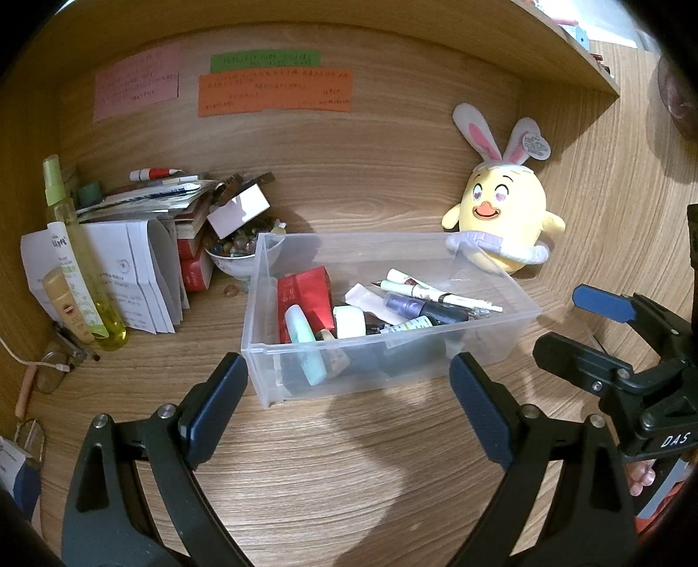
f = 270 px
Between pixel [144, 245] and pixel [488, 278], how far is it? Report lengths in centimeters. Roughly 36.0 centimeters.
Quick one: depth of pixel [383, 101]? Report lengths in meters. Roughly 0.320 meters.
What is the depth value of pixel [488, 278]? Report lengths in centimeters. Roughly 28.3 centimeters.
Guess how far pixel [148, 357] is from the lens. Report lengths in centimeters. Roughly 21.6 centimeters.
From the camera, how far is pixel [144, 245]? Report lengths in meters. Roughly 0.187 meters.
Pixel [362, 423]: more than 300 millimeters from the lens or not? No.
